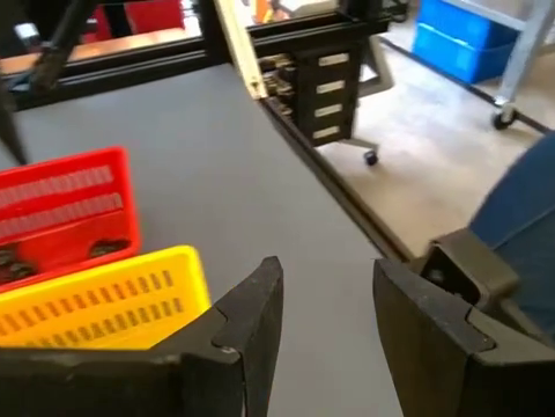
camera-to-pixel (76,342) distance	0.227 m
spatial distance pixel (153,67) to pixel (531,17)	1.954 m
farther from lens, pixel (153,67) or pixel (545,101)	Pixel (545,101)
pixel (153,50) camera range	0.508 m
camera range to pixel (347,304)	0.252 m
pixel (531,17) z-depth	1.717 m
